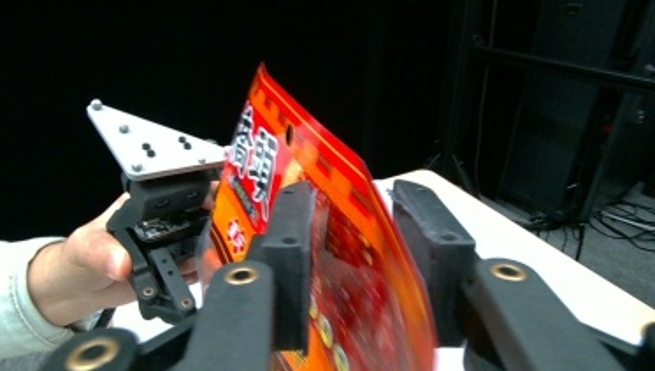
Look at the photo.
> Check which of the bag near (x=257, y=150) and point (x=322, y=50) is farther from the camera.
Point (x=322, y=50) is further.
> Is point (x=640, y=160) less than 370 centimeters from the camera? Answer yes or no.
Yes
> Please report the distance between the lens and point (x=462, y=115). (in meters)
I'd estimate 1.547 meters.
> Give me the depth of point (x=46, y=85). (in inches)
39.4 inches from the camera.
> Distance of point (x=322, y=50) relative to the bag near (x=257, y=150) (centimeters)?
126.0 centimeters or so.
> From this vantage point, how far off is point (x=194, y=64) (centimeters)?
Close to 115.1 centimeters.
